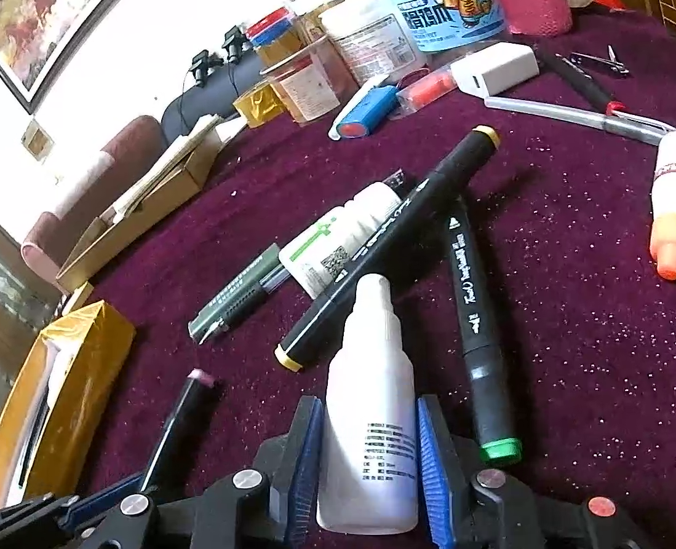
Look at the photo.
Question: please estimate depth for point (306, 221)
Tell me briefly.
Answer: It's 260 millimeters away.

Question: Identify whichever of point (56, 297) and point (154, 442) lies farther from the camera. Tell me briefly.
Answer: It would be point (56, 297).

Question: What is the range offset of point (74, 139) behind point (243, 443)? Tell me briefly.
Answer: Point (74, 139) sits 1720 millimeters further back.

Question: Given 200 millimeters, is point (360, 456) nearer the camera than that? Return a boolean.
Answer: True

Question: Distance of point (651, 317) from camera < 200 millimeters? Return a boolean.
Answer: True

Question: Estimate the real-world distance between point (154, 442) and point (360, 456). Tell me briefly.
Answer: Roughly 157 millimeters in a straight line.

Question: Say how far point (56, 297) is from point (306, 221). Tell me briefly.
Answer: The distance is about 3510 millimeters.

